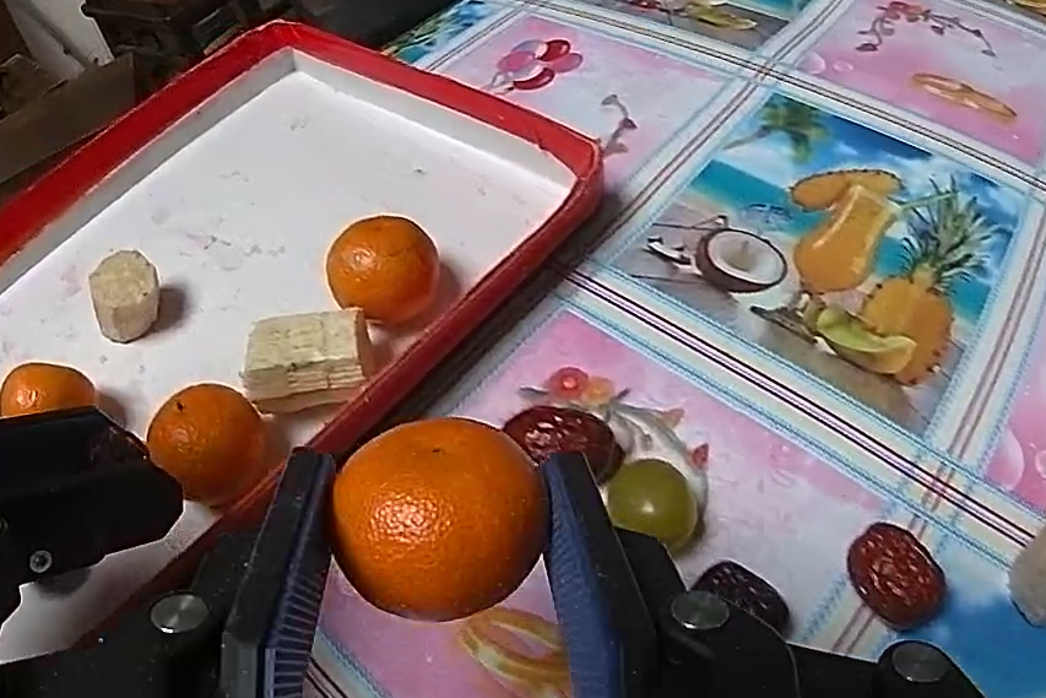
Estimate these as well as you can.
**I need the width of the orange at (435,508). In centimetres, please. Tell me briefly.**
3.2 cm, roughly.

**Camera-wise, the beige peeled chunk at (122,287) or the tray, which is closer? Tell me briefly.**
The beige peeled chunk, I think.

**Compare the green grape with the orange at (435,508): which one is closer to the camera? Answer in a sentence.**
The orange is closer to the camera.

